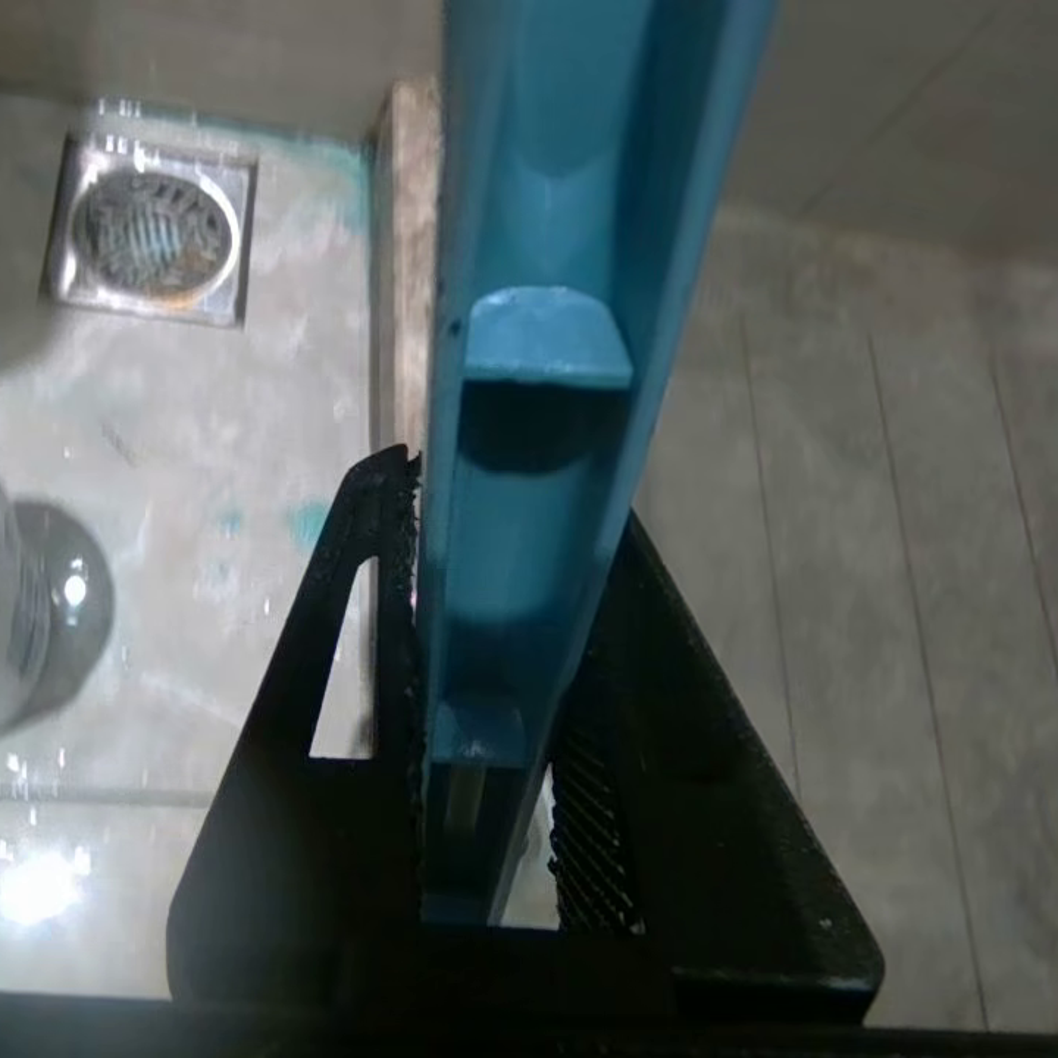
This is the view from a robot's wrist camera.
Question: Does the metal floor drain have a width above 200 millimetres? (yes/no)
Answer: No.

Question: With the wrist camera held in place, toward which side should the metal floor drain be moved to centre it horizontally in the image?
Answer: Right.

